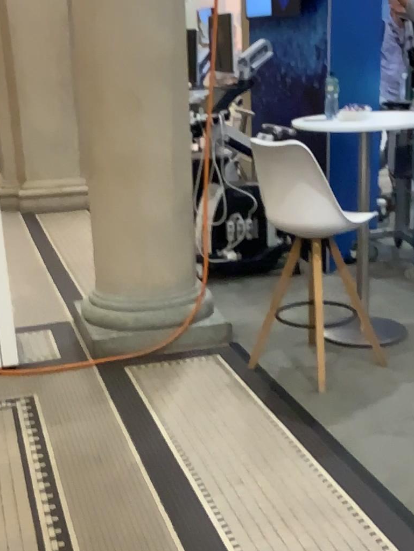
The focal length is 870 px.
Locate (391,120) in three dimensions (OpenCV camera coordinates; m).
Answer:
(0.85, -0.71, 4.01)

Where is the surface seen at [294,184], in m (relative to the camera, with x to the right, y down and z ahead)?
(0.36, -0.38, 3.62)

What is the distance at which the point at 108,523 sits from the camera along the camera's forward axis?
2765 mm

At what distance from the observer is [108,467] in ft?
10.3

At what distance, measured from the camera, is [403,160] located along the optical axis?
15.1 ft

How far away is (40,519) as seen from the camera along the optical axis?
2.80m

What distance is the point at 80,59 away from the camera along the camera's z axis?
403 cm

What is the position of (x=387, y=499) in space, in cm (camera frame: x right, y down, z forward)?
(60, 74, 284)

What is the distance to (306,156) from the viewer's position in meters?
3.64

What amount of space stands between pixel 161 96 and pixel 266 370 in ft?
4.58

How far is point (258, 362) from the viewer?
163 inches

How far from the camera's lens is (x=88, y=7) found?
13.0 ft

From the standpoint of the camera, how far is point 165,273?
4.35 meters
